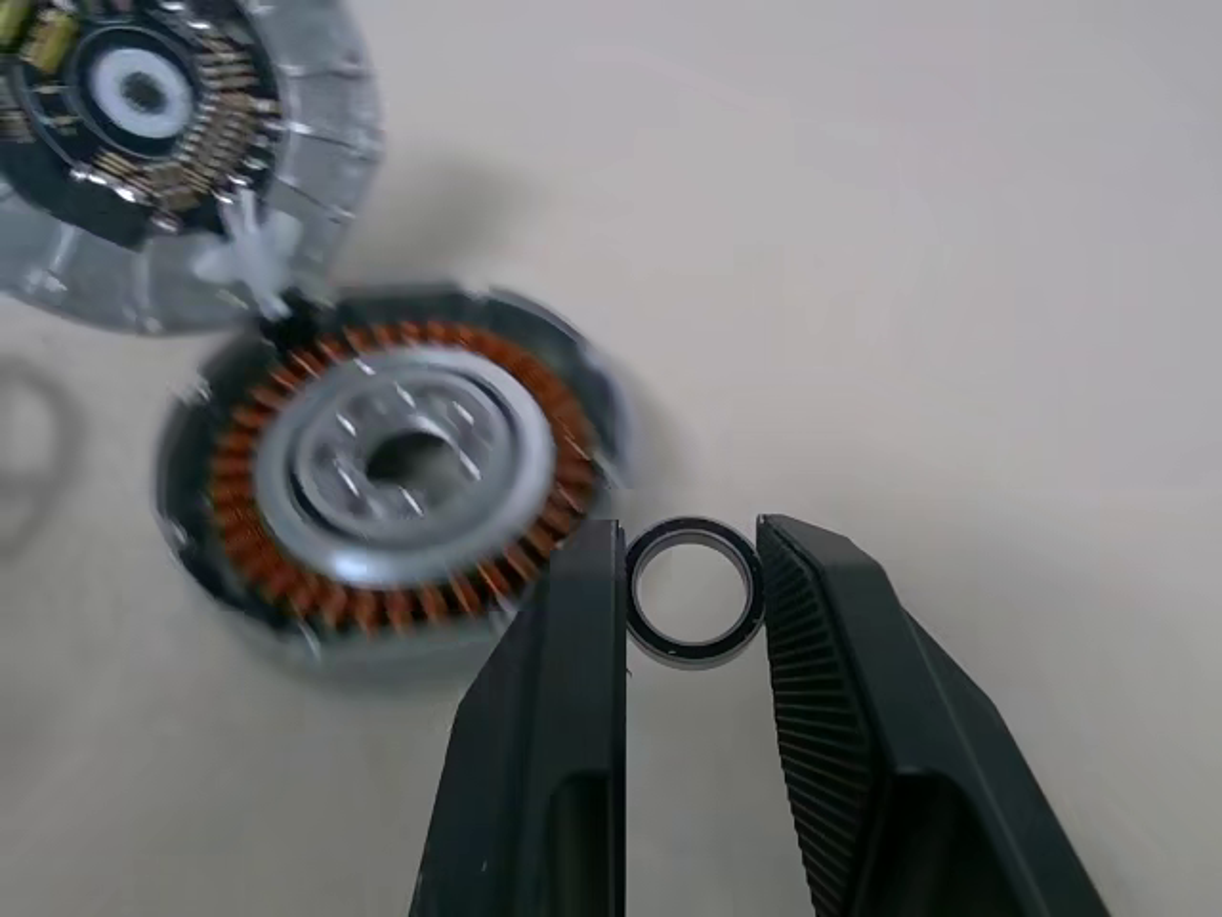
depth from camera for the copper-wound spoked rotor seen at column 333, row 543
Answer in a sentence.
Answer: Along the camera's viewing axis, the copper-wound spoked rotor seen at column 333, row 543 is 5.5 inches out.
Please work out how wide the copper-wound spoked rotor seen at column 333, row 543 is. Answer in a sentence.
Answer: The true width of the copper-wound spoked rotor seen at column 333, row 543 is 3.0 inches.
